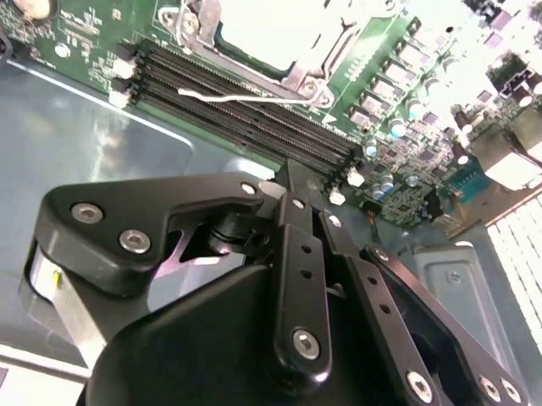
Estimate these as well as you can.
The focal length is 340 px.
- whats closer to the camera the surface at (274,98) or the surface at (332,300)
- the surface at (332,300)
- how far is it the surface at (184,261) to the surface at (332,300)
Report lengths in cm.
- 4.6 centimeters
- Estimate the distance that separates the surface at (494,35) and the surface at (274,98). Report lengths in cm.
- 11.3 centimeters
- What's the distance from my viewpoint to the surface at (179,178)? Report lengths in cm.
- 10.2 centimeters
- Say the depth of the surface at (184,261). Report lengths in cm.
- 10.4 centimeters
